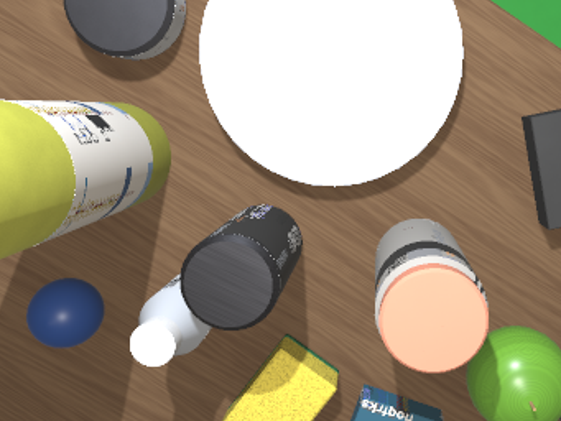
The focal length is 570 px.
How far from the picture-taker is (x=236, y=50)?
46.9 cm

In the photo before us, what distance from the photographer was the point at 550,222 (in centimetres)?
43.1

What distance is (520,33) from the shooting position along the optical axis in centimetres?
43.8

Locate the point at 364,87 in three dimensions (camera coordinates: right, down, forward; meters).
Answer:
(0.069, -0.101, 0.463)

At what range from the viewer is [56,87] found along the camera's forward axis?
1.676 ft

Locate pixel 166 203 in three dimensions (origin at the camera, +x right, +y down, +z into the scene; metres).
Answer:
(-0.094, -0.007, 0.513)

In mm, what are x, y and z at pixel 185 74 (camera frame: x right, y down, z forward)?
(-77, -113, 491)

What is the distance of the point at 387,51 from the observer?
455 millimetres

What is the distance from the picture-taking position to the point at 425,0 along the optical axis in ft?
1.420

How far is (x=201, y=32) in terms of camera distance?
460 mm

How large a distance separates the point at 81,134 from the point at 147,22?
0.413 ft

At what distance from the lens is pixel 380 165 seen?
0.457 meters

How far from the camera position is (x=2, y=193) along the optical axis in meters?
0.292
